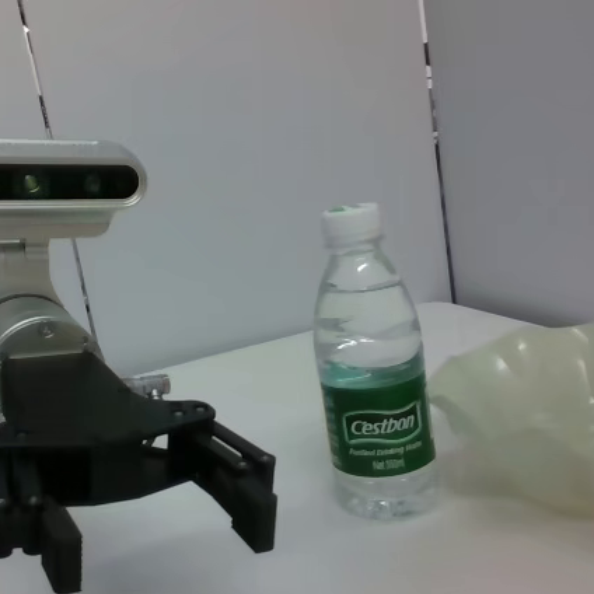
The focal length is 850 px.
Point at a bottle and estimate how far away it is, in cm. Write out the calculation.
Pixel: (369, 349)
Opposite edges: (351, 206), (390, 519)
Size in the image = √((390 - 351)² + (519 - 206)²) = 315 px
True size ≈ 17.7 cm
Distance = focal length · true size / size in the image = 850 · 17.7 / 315 = 47.8 cm
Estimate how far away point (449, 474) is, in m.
0.53
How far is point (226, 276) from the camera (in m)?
0.91
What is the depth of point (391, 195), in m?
0.93
